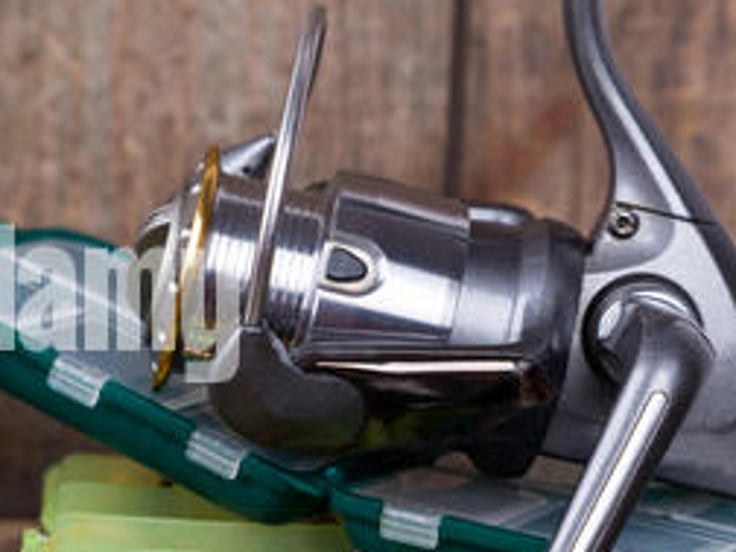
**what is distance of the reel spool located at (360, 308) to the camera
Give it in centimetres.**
I'd estimate 38.6 cm.

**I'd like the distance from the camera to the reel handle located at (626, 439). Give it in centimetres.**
About 35.1 cm.

